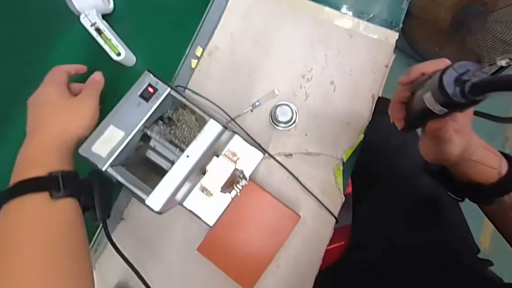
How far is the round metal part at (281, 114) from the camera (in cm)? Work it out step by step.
Endpoints: (268, 116), (298, 116)
Real size ≈ 5.1 cm
Apparent size = 298 − 268 = 30 px
Focal length ≈ 260 px
Distance = focal length × real size ÷ apparent size = 260 × 5.1 ÷ 30 = 44.2 cm
